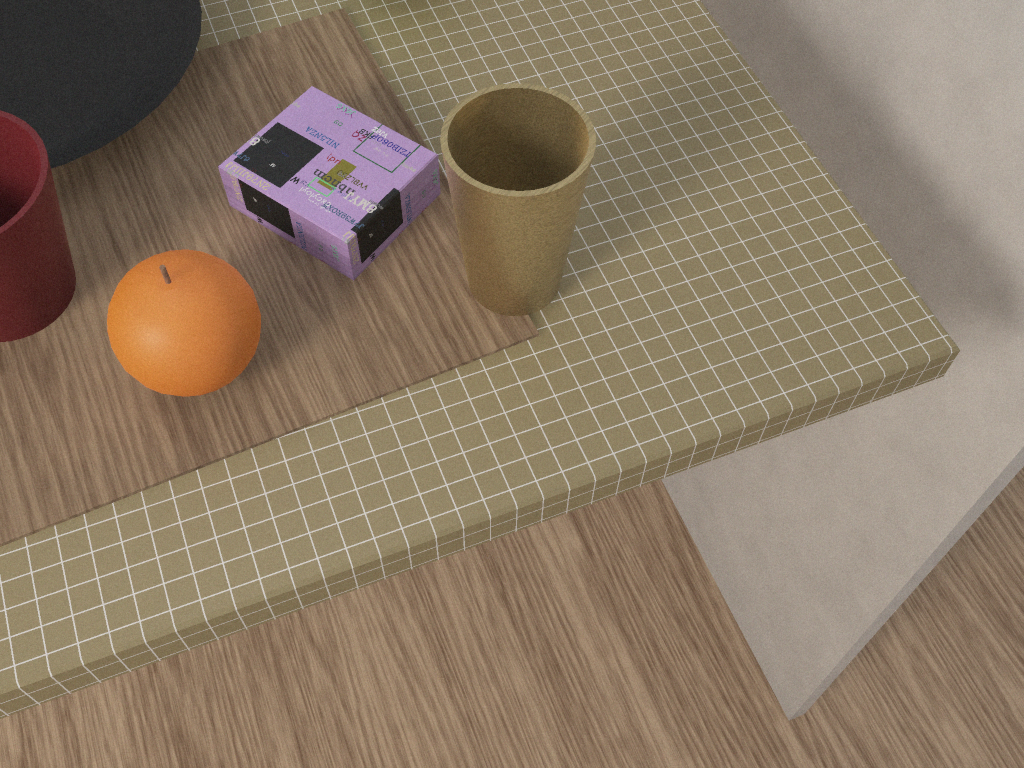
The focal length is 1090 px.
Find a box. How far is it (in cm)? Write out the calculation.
Location: (332, 181)
Edges: (257, 133), (408, 225)
Size in the image = sqrt((408 - 257)^2 + (225 - 133)^2) = 177 px
Physical size ≈ 8.9 cm
Depth = focal length * physical size / size in the image = 1090 * 8.9 / 177 = 54.8 cm
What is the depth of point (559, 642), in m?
1.248
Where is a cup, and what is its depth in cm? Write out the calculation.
Location: (516, 157)
Edges: (476, 299), (532, 84)
Size in the image = sqrt((532 - 476)^2 + (299 - 84)^2) = 222 px
Physical size ≈ 10.6 cm
Depth = focal length * physical size / size in the image = 1090 * 10.6 / 222 = 52.0 cm
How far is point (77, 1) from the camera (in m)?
0.642
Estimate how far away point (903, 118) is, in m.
0.682
